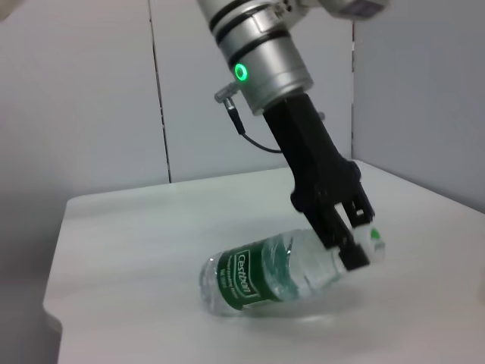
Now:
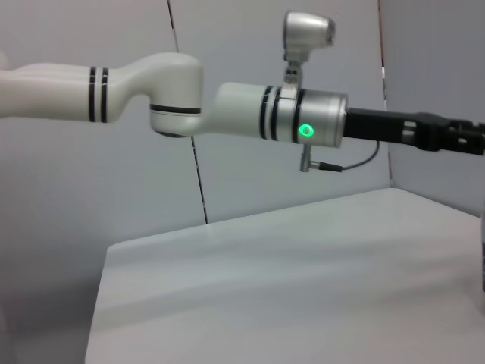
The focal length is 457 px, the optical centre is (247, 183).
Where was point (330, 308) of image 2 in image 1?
hidden
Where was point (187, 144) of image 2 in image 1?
[154, 101]
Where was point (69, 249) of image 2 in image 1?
[28, 200]
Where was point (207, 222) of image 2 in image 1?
[170, 181]
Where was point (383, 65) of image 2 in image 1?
[352, 37]
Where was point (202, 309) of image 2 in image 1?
[162, 261]
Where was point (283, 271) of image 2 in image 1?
[243, 230]
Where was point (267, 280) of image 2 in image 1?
[227, 237]
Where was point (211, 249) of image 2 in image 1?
[174, 207]
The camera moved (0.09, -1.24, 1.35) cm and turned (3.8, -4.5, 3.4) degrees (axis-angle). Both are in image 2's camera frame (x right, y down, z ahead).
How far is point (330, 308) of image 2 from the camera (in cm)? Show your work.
Same point in image 1: hidden, so can't triangulate
Depth by eye ≈ 53.2 cm
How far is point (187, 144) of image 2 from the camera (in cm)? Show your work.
Same point in image 1: (154, 101)
Lens distortion: small
With the camera's turn undone = (154, 101) rotated by (-3.8, 4.5, -3.4) degrees = (188, 137)
Disparity in y = 137 − 144 = -7 px, too small to triangulate
Depth by eye ≈ 88.1 cm
